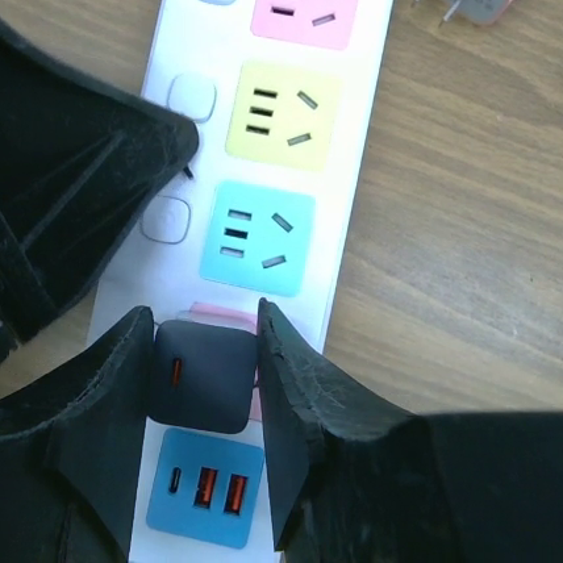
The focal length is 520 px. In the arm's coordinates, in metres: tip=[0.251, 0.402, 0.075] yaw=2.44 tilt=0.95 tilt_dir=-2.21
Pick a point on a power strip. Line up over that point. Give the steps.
Power strip: at (275, 17)
Spot straight below the gripper: (204, 318)
Offset right in the image ≈ 0.023 m
Offset up in the image ≈ 0.098 m
Image right, in the arm's axes = (cos(yaw), sin(yaw)) = (cos(2.44), sin(2.44)) = (-0.764, 0.645)
Image up, in the arm's axes = (-sin(yaw), cos(yaw)) = (-0.645, -0.764)
Move = offset right × image right + offset up × image up = 0.023 × (-0.764, 0.645) + 0.098 × (-0.645, -0.764) = (-0.081, -0.060) m
Target = tip + move = (0.251, 0.402) + (-0.081, -0.060) = (0.170, 0.342) m
Length of the move = √((-0.081)² + (-0.060)²) = 0.101 m
Already lined up (within 0.02 m)? 0.101 ≥ 0.02, so no
